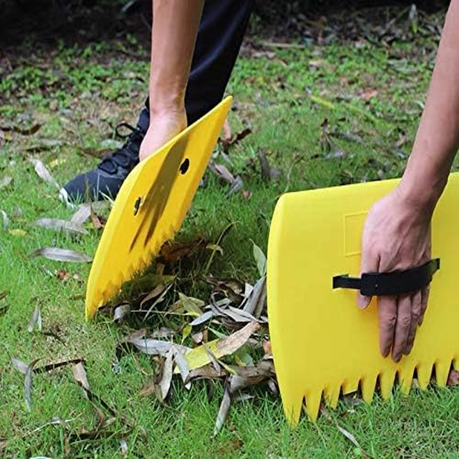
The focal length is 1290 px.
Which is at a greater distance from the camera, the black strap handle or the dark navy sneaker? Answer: the dark navy sneaker
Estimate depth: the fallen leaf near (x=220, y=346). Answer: 1.46m
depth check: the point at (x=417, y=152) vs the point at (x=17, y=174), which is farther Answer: the point at (x=17, y=174)
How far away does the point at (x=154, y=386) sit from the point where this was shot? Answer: 1.40m
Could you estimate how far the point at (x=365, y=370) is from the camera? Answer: 1.40m
